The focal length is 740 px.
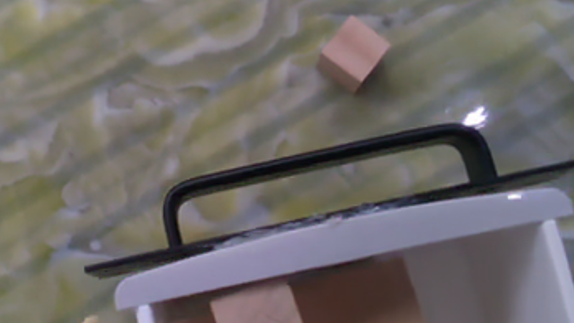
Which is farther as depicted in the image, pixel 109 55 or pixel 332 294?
pixel 109 55

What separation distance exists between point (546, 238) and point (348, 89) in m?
0.195

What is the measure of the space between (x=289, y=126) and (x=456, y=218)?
0.188m

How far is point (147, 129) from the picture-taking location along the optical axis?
46.6cm

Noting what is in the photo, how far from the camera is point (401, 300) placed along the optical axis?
327 millimetres

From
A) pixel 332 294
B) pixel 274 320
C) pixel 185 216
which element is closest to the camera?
pixel 274 320

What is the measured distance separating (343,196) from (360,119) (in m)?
0.050

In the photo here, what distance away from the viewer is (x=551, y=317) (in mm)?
311

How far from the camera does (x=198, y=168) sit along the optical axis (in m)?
0.464

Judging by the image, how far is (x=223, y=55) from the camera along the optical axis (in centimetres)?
47.8

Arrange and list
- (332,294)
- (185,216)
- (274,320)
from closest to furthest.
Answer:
(274,320), (332,294), (185,216)

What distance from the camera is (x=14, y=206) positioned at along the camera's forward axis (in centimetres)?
45.3

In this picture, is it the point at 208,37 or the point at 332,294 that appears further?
the point at 208,37

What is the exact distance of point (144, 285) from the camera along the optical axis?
29.2 centimetres

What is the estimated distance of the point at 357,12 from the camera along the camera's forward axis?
0.488 m

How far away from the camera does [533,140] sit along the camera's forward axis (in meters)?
0.480

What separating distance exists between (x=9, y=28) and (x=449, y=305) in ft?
1.043

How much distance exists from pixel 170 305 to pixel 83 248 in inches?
5.98

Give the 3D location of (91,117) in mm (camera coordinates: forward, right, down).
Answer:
(465, -124, -28)

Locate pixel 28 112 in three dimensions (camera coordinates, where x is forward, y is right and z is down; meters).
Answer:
(0.463, -0.164, -0.031)

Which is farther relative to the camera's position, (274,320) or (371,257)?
(371,257)

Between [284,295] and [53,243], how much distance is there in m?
0.210

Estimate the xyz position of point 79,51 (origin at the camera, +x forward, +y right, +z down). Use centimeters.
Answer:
(47.2, -13.2, -7.0)
